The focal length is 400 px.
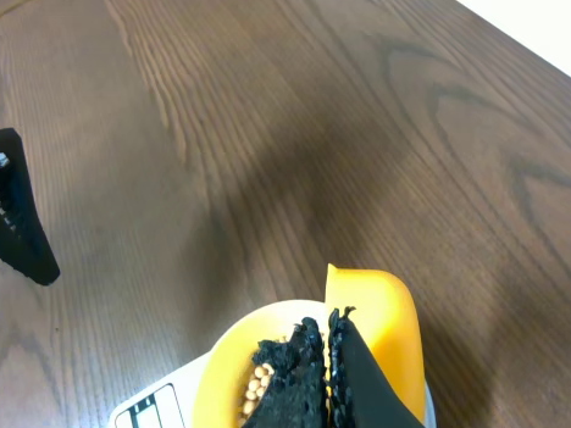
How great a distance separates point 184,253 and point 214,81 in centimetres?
22.0

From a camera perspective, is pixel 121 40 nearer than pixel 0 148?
No

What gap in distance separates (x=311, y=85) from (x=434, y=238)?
0.22m

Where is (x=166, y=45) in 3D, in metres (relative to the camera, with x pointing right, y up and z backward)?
(-0.157, 0.224, -0.535)

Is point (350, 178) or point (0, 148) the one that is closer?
point (0, 148)

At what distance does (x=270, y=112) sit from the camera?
0.43 meters

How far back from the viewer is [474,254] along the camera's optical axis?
301 millimetres

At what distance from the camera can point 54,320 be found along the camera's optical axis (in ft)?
1.25

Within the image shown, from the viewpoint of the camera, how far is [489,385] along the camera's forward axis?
25.8 centimetres

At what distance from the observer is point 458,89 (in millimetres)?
376

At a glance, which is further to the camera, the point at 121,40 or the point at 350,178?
the point at 121,40

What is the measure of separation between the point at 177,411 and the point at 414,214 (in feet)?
0.78

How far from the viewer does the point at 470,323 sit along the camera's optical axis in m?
0.28

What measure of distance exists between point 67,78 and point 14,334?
34.8 cm

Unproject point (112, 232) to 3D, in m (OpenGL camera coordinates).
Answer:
(-0.173, -0.018, -0.411)

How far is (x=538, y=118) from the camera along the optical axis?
0.34 meters

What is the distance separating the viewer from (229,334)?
0.24m
